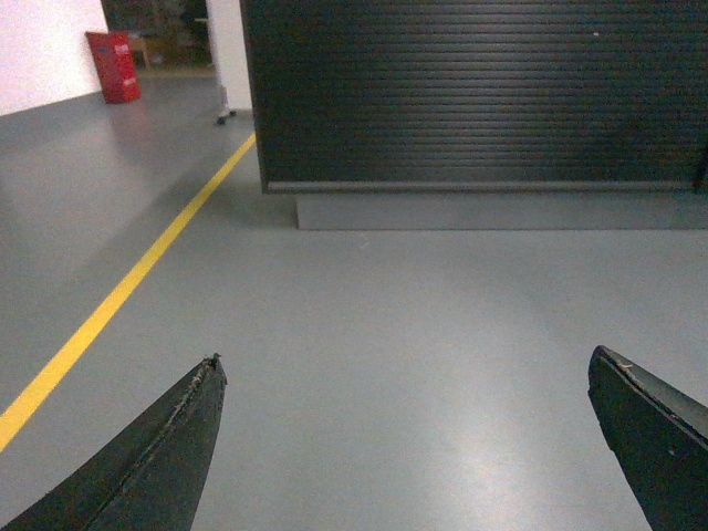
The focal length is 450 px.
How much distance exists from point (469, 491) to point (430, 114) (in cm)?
98.0

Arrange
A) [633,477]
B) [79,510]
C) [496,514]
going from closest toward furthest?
[79,510], [633,477], [496,514]

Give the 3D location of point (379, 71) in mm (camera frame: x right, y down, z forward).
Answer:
(44, -562, 1216)

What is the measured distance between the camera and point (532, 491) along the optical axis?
27.03 inches

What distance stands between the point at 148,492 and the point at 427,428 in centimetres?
76.6

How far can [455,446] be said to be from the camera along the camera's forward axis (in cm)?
75.7

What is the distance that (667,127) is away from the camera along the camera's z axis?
49.54 inches

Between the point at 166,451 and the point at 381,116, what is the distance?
1296 mm

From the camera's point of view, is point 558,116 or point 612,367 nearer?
point 612,367

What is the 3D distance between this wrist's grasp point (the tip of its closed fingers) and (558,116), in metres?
1.359

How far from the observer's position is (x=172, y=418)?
0.255 ft

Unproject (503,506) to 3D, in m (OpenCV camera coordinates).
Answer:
(0.211, 0.346, 0.671)

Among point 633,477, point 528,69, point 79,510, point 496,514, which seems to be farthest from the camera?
point 528,69

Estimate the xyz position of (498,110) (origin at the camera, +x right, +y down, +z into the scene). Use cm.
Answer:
(37.7, -46.9, 124.9)

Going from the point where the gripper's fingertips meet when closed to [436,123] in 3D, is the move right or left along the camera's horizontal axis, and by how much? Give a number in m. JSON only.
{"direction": "right", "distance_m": 0.198}

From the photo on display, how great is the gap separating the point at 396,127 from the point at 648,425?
129.0 centimetres

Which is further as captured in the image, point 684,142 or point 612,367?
point 684,142

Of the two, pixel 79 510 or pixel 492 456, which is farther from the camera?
pixel 492 456

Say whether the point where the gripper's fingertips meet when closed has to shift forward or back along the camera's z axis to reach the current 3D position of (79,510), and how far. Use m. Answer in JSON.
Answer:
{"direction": "back", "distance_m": 0.039}

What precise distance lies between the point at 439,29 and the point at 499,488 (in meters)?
1.079

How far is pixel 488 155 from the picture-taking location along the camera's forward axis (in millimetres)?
1309

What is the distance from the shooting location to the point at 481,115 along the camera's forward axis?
1.256 metres

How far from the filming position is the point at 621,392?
8.6cm

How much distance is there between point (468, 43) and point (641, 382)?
1.278m

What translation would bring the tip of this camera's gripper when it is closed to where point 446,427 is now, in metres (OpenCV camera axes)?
(0.137, 0.244, 0.687)

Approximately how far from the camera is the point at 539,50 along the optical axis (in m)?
1.175

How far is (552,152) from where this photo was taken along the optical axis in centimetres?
129.7
